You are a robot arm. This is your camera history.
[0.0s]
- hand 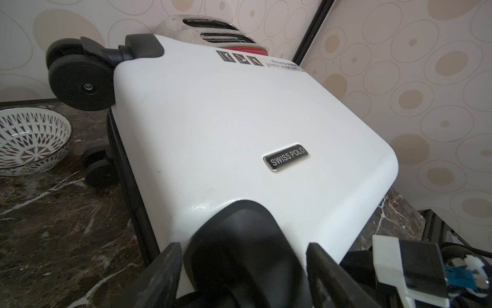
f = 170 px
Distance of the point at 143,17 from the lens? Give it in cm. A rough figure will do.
39
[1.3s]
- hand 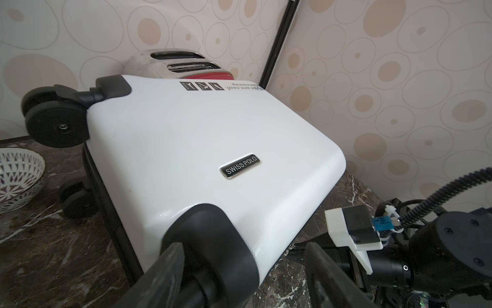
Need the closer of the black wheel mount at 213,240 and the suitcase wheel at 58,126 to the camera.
black wheel mount
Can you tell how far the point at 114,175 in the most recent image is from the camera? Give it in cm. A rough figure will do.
16
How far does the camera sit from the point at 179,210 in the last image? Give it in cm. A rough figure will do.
14
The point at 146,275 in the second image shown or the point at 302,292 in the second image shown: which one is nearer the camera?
point at 146,275 in the second image shown
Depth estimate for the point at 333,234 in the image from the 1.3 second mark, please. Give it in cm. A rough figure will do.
19
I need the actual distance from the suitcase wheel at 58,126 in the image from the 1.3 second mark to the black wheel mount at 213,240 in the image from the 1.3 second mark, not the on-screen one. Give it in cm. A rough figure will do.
21
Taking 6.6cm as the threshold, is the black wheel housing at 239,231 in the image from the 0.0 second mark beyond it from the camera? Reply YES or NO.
YES
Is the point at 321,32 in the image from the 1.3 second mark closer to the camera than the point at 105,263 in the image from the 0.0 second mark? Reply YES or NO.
NO
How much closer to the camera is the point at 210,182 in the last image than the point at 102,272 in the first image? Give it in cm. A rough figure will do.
7
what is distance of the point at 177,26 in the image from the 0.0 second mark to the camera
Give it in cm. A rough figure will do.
35
